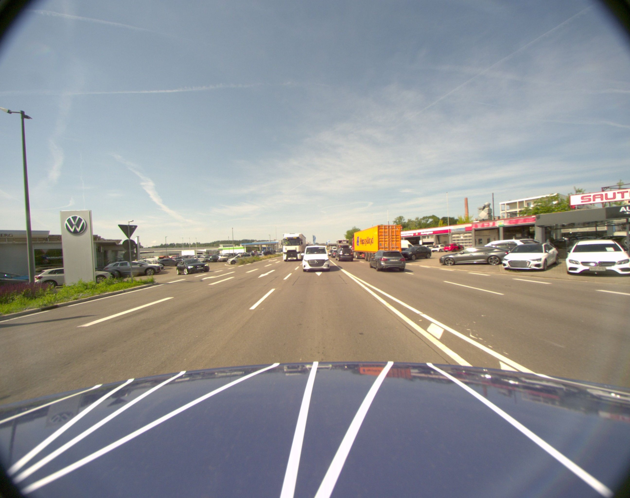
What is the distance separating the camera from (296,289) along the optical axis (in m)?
9.54

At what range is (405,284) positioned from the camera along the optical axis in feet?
33.9

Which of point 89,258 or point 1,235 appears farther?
point 1,235

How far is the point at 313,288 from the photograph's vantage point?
951 cm

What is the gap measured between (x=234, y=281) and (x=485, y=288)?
40.7ft

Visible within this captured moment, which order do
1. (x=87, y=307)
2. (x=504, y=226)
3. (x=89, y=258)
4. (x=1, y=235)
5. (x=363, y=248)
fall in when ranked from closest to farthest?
1. (x=87, y=307)
2. (x=89, y=258)
3. (x=1, y=235)
4. (x=363, y=248)
5. (x=504, y=226)

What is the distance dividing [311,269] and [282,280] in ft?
10.4

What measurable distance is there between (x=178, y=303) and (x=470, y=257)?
1896 cm

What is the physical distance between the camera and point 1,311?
694 centimetres

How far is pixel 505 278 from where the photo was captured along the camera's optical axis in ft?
39.6

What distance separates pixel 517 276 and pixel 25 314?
2048cm

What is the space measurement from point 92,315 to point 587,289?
17.4 meters

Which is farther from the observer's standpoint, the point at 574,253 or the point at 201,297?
the point at 574,253

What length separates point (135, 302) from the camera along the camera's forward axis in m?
8.37

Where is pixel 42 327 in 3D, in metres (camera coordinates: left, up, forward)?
(7.16, -1.97, 5.78)

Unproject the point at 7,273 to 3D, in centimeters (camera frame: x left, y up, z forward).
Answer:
(2348, -164, 1680)

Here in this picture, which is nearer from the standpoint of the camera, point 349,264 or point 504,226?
point 349,264

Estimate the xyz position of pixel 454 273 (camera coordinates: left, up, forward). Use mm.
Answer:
(-9096, -1439, 14520)

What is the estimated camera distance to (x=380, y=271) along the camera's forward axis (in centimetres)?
1417

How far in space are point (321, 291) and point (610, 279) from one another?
1277 cm

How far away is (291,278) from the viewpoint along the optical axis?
42.8 feet

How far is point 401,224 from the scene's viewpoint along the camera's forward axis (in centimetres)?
2182

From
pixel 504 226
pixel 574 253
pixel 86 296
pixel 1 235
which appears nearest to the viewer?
pixel 86 296
